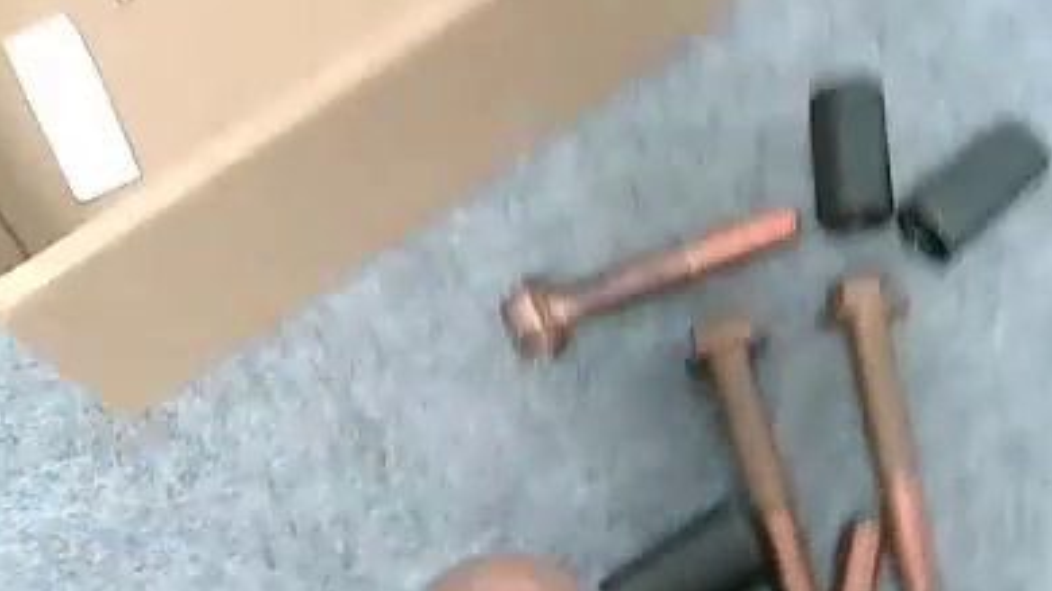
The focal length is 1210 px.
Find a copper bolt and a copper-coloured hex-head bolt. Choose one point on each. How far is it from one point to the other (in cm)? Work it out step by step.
Copper bolt: at (543, 306), depth ≈ 28.0 cm
Copper-coloured hex-head bolt: at (724, 344), depth ≈ 27.9 cm
Offset across the image ≈ 4.2 cm
Depth offset = 28.0 - 27.9 = 0.1 cm
Straight-line distance = sqrt(offset across the image^2 + depth offset^2) = sqrt(4.2^2 + 0.1^2) = 4.2 cm
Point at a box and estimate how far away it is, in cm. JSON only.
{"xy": [263, 36], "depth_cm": 32.0}
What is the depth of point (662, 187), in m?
0.306
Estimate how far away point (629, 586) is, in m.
0.264
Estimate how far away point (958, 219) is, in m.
0.283
